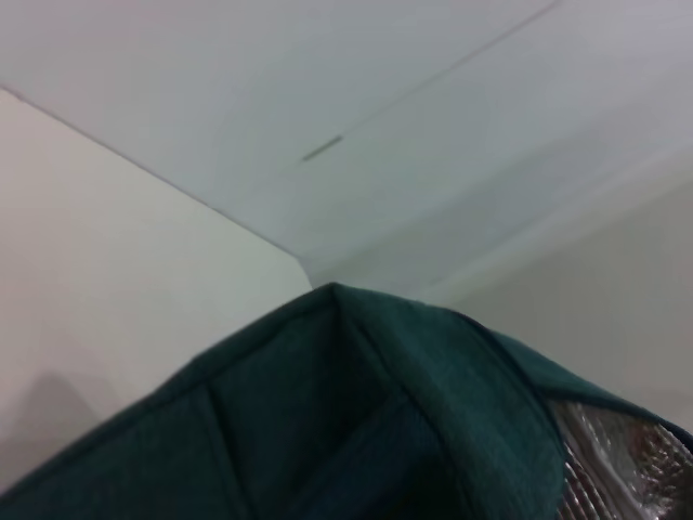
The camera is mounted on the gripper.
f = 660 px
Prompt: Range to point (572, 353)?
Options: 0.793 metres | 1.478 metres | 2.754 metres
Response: 1.478 metres

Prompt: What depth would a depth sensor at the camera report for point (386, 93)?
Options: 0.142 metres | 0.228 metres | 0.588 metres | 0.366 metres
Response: 0.588 metres

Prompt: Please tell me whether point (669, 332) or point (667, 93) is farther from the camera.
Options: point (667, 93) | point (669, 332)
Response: point (669, 332)

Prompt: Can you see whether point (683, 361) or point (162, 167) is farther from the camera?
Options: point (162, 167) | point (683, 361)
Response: point (683, 361)

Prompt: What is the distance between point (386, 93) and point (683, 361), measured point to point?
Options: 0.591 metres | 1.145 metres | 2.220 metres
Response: 1.145 metres

